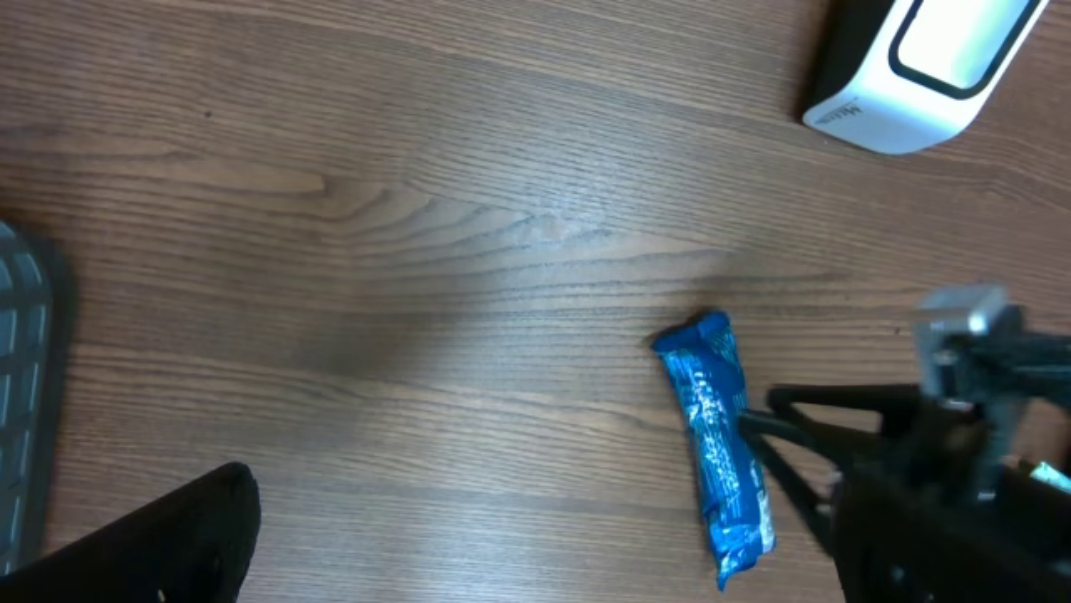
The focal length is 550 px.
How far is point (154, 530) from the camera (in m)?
0.071
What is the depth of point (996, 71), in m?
0.325
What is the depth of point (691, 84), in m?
0.368
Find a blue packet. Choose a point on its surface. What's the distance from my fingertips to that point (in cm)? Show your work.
Where the fingertips would meet: at (533, 496), depth ≈ 9.5 cm
Blue packet: at (693, 349), depth ≈ 36.8 cm
Ahead = object depth - fingertip depth = 36.8 - 9.5 = 27.3 cm
Right of the fingertips ≈ 10.5 cm
Down from the fingertips ≈ -0.3 cm
Total distance = √(ahead² + right² + down²) = √(27.3² + 10.5² + (-0.3)²) = 29.3 cm
